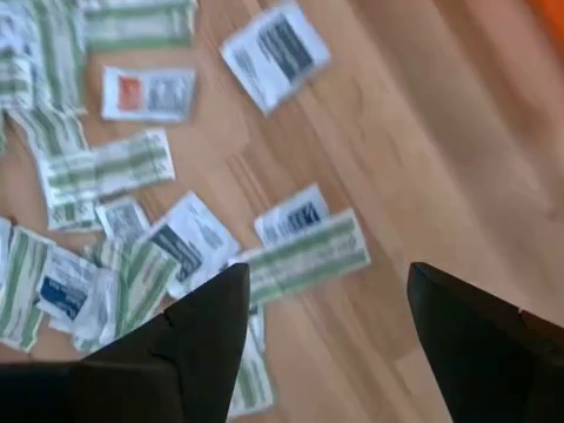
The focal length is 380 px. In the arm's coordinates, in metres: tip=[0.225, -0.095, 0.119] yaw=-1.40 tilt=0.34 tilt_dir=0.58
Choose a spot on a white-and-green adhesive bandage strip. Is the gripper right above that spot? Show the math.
White-and-green adhesive bandage strip: pixel (128, 25)
Where the gripper would land: (346, 229)
Error right in the picture ≈ -0.142 m
Error up in the picture ≈ 0.134 m
Picture right, in the arm's axes = (cos(yaw), sin(yaw)) = (cos(-1.40), sin(-1.40)) = (0.170, -0.985)
Picture up, in the arm's axes = (-sin(yaw), cos(yaw)) = (0.985, 0.170)
Move = error right * picture right + error up * picture up = -0.142 * (0.170, -0.985) + 0.134 * (0.985, 0.170) = (0.108, 0.163) m
Target = tip + move = (0.225, -0.095) + (0.108, 0.163) = (0.333, 0.068) m
Distance to move = sqrt(0.108^2 + 0.163^2) = 0.196 m
Lined up (within 0.02 m)? 0.196 >= 0.02, so no
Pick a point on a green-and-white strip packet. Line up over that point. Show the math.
Green-and-white strip packet: pixel (323, 253)
Where the gripper would land: (346, 229)
Error right in the picture ≈ -0.014 m
Error up in the picture ≈ -0.016 m
Picture right, in the arm's axes = (cos(yaw), sin(yaw)) = (cos(-1.40), sin(-1.40)) = (0.170, -0.985)
Picture up, in the arm's axes = (-sin(yaw), cos(yaw)) = (0.985, 0.170)
Move = error right * picture right + error up * picture up = -0.014 * (0.170, -0.985) + (-0.016) * (0.985, 0.170) = (-0.018, 0.011) m
Target = tip + move = (0.225, -0.095) + (-0.018, 0.011) = (0.207, -0.084) m
Distance to move = sqrt((-0.018)^2 + 0.011^2) = 0.021 m
Lined up already (within 0.02 m)? 0.021 >= 0.02, so no
